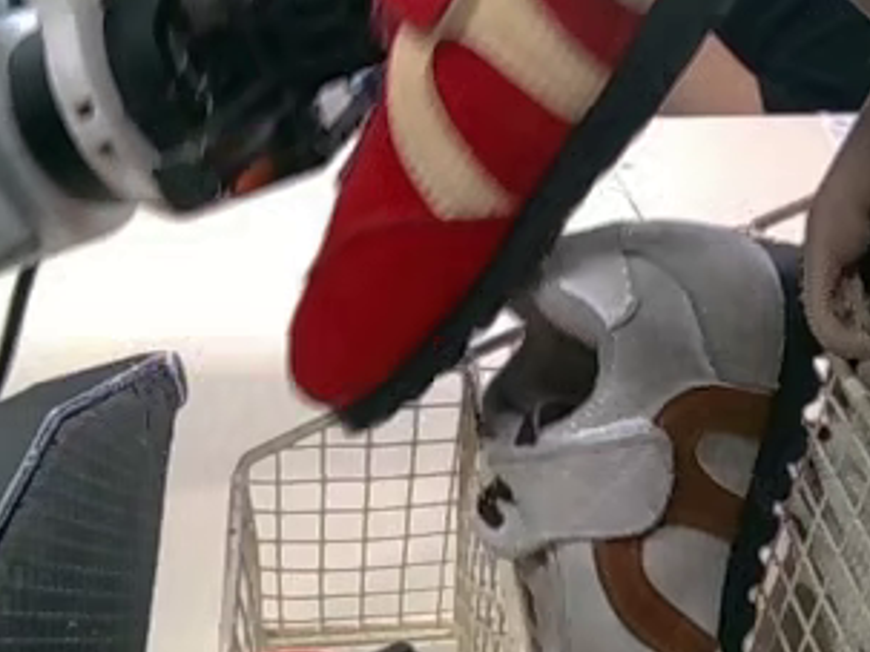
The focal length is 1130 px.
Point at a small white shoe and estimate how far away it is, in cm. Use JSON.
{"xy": [641, 415], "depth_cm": 23.0}
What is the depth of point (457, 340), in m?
0.219
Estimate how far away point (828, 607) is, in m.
0.252
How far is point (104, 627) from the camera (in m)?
0.082
